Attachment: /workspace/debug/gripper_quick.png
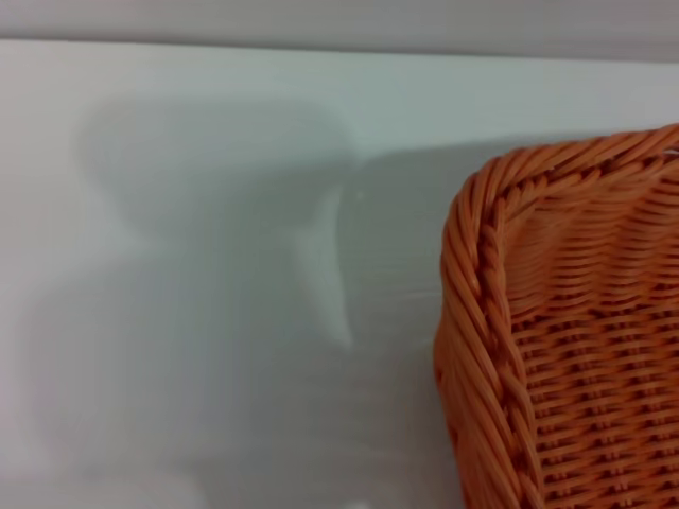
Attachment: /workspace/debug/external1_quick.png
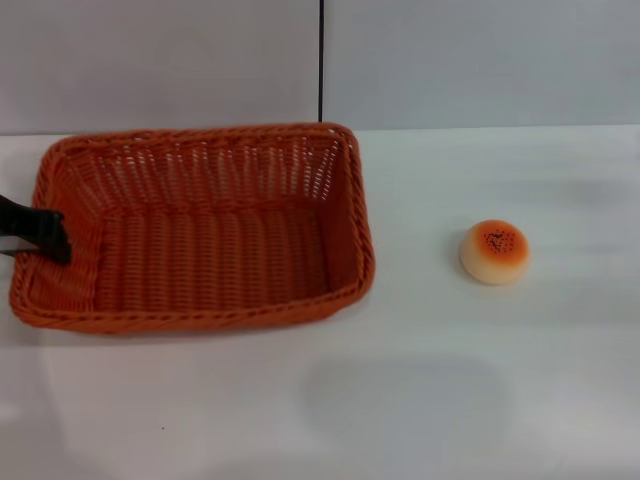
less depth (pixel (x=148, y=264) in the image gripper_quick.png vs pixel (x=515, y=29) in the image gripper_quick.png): pixel (x=148, y=264) in the image gripper_quick.png
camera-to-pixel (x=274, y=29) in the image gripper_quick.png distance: 278 millimeters
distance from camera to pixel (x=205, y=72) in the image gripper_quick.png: 277 millimeters
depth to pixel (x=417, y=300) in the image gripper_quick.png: 264 millimeters
